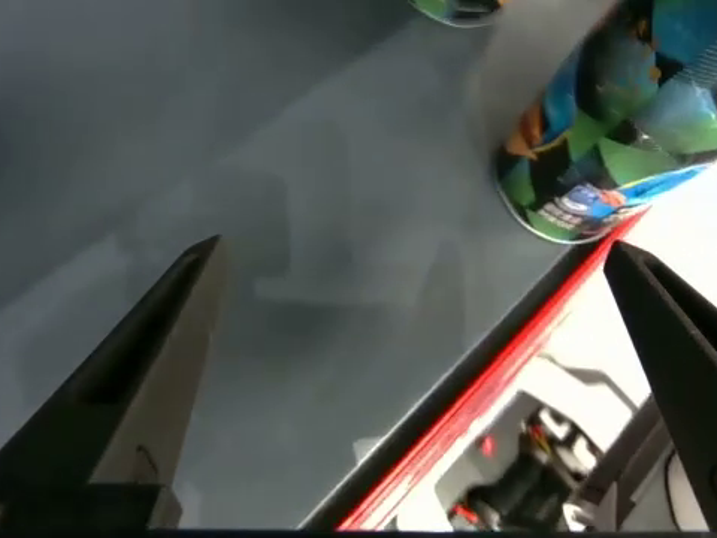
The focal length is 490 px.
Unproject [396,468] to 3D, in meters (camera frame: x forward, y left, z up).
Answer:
(0.185, -0.015, -0.077)

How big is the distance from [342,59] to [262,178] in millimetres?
72

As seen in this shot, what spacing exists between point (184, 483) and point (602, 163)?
7.28 inches

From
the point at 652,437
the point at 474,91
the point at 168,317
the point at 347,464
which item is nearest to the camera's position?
the point at 168,317

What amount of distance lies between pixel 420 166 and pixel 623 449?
0.35 metres

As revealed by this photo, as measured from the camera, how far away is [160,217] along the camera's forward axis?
0.20 m

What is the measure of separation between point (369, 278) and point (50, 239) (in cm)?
12.5

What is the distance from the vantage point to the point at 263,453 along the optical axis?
18.0cm

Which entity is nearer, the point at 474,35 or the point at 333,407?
the point at 333,407

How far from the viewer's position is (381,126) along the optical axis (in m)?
0.22

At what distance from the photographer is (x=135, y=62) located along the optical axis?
0.22 m

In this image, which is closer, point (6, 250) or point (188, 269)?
point (188, 269)

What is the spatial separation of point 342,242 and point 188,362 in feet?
0.37

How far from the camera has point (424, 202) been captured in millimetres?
215

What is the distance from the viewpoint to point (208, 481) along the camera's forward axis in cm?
17.5

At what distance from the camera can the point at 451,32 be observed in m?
0.24

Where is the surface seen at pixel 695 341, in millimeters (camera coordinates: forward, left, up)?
(89, -65, -14)

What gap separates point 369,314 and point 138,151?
4.64 inches

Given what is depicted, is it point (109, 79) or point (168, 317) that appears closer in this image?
point (168, 317)

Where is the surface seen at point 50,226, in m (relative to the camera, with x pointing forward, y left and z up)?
(0.195, 0.120, 0.016)

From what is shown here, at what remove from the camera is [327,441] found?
7.22 inches

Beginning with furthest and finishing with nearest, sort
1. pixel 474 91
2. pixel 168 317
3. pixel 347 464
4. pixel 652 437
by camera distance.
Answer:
1. pixel 652 437
2. pixel 474 91
3. pixel 347 464
4. pixel 168 317

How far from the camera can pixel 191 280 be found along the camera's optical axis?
106 mm
